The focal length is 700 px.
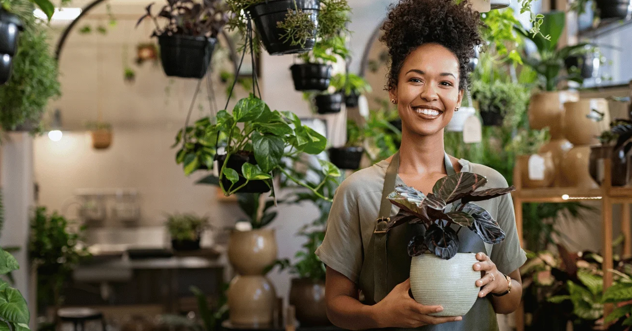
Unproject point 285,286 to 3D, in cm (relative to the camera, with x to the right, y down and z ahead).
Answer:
(-19, 75, 430)

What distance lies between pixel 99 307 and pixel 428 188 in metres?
6.39

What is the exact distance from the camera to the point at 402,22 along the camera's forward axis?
1.46 m

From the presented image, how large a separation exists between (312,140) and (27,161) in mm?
3325

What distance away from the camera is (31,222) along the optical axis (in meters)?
4.78

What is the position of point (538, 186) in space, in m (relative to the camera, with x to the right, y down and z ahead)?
(0.97, 0.09, 3.01)

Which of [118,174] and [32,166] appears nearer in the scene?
[32,166]

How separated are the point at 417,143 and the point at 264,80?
277 centimetres

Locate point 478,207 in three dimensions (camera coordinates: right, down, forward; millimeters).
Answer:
(304, 78, 1297)

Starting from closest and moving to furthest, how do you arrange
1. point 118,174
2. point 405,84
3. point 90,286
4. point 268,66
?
1. point 405,84
2. point 268,66
3. point 90,286
4. point 118,174

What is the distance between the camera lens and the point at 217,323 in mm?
3944

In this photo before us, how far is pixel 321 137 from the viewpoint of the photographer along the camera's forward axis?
6.72 ft

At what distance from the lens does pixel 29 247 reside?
4.70 m

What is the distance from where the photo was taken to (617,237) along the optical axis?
12.2 ft

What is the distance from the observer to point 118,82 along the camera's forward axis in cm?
852

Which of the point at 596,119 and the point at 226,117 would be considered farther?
the point at 596,119

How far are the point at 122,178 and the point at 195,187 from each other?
0.91 m

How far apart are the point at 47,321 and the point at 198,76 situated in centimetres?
338

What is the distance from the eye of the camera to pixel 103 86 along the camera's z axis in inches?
334

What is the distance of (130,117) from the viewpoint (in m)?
8.54

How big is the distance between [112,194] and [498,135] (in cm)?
572

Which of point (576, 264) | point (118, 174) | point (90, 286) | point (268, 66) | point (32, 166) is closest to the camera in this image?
point (576, 264)

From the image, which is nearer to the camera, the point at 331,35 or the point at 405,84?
the point at 405,84
